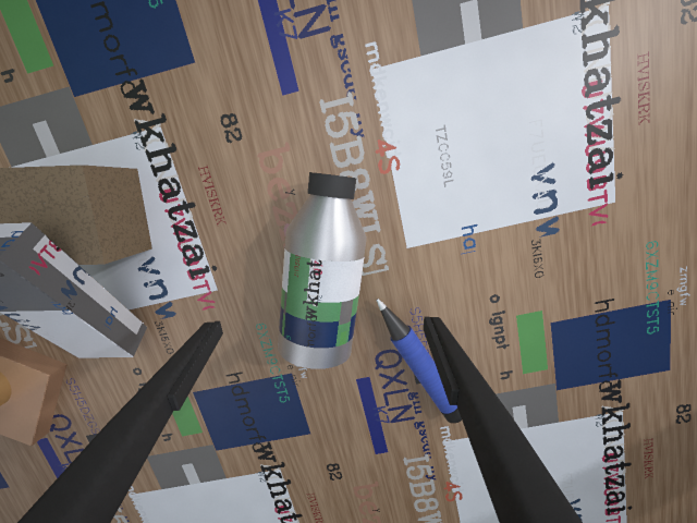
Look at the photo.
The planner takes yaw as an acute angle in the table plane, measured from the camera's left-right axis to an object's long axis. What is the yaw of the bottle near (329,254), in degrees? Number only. 83
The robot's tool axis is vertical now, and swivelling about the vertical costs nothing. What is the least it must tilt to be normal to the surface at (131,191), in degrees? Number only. 90
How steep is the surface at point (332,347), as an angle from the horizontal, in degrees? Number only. 30
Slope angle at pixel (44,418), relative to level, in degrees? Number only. 89
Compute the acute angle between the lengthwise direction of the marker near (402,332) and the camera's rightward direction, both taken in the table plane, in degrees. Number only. 56
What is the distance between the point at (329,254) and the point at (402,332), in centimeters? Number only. 9
